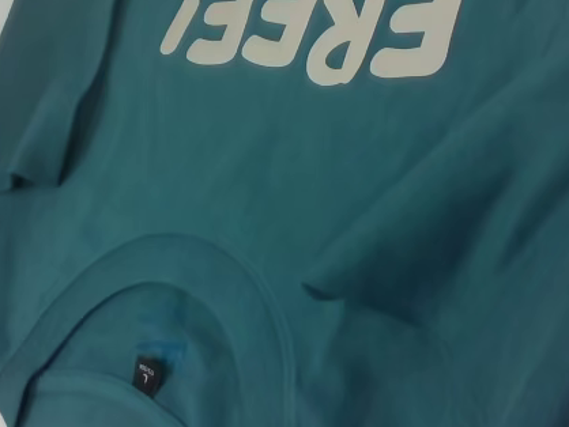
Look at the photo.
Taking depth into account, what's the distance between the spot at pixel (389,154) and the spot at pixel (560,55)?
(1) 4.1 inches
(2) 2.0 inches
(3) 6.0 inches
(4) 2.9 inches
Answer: 4
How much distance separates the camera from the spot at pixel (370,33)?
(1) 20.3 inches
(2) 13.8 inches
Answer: 2
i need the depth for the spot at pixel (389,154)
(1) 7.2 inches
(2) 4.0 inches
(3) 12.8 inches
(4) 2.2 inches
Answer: 3
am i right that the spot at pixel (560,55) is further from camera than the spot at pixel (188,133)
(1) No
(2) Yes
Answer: 1
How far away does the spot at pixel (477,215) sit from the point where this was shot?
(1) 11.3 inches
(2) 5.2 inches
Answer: 1
